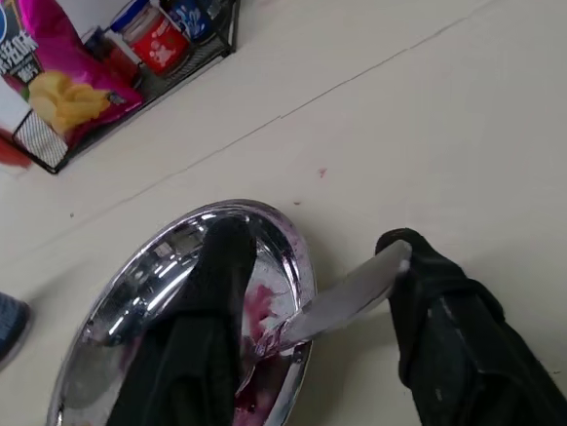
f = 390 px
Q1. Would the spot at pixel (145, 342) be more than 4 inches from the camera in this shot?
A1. No.

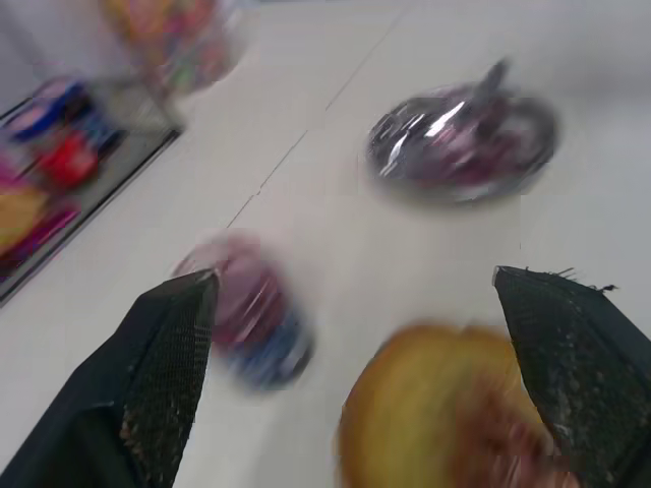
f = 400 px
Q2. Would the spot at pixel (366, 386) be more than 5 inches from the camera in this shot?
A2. Yes.

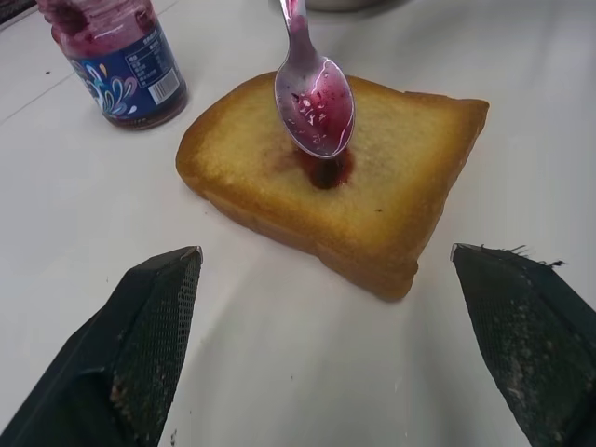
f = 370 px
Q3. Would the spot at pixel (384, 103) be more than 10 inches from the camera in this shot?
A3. No.

